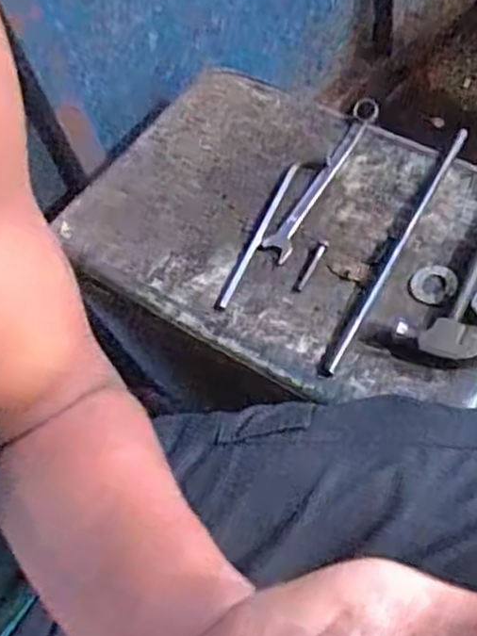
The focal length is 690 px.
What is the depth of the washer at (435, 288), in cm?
65.8
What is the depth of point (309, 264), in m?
0.687
